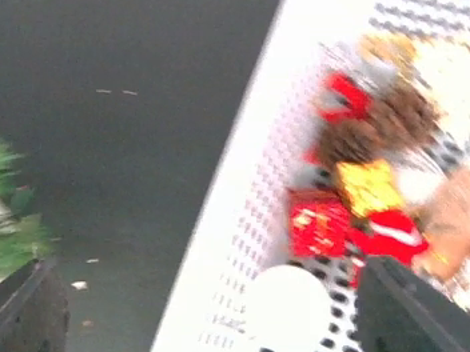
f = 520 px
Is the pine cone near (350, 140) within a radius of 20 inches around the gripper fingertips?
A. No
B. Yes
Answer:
B
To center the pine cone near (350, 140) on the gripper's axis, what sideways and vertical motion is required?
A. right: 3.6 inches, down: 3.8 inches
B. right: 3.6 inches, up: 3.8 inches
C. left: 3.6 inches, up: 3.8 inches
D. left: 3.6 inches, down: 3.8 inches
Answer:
A
